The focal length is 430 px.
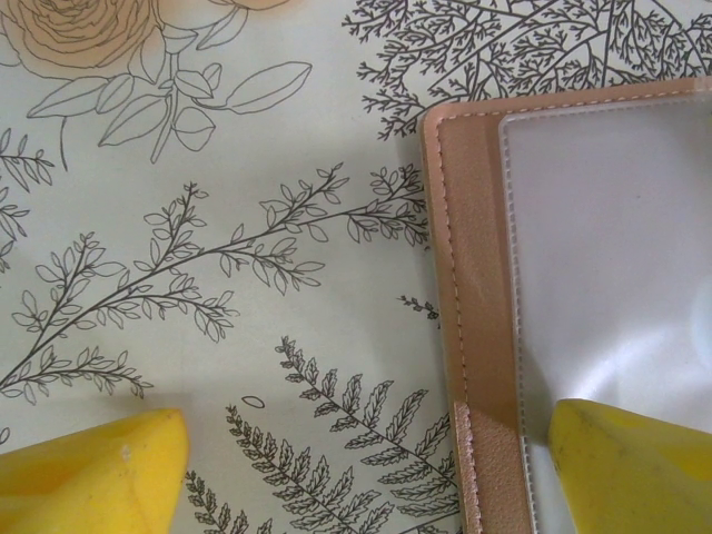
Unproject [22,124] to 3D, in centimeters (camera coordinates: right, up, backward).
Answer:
(-7.6, 3.2, -9.7)

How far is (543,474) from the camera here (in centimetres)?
9.6

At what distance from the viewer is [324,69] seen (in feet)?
0.314

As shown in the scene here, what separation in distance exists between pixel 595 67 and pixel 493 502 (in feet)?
0.325

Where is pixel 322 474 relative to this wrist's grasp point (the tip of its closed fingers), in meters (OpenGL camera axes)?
(-0.010, -0.013, -0.004)

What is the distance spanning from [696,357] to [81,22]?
0.513ft

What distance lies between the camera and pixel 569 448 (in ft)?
0.284

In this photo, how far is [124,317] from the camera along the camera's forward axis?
3.84 inches

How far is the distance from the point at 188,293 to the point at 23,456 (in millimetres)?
40

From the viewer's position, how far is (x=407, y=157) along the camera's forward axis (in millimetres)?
96

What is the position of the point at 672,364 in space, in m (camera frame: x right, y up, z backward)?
(0.070, -0.021, -0.095)

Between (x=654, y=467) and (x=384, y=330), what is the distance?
53mm

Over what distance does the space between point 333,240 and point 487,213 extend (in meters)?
0.034

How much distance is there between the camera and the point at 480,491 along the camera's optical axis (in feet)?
0.313

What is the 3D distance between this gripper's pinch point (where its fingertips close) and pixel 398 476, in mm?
15

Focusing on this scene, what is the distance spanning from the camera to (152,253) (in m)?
0.097

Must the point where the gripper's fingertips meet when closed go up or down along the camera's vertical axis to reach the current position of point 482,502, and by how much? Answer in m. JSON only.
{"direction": "down", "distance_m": 0.018}

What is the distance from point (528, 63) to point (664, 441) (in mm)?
79

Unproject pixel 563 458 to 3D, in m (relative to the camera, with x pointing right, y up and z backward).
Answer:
(0.042, -0.039, -0.089)

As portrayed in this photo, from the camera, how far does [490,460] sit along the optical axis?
9.5 cm

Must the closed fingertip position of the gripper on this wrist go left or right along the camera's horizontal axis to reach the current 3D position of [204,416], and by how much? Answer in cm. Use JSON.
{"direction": "left", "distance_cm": 3.7}

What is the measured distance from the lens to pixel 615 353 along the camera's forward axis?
9.6 cm
